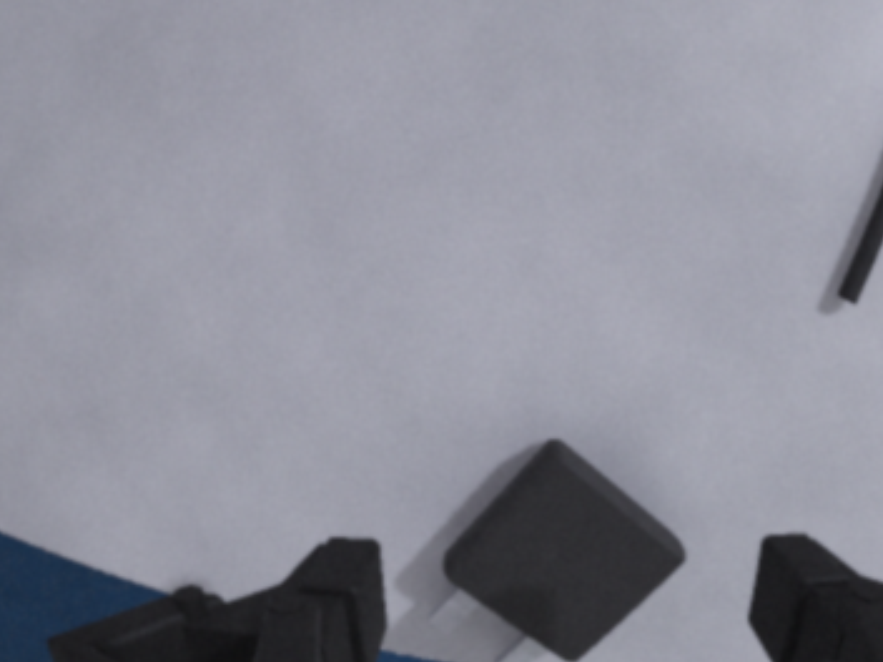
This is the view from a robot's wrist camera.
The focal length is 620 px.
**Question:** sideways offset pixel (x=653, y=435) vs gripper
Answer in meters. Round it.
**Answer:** 0.02 right

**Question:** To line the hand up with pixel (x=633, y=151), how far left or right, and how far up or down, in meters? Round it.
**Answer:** 0.02 right, 0.08 up

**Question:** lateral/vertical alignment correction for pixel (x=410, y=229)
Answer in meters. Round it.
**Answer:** 0.03 left, 0.06 up

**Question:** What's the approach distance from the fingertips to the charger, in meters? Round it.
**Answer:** 0.04

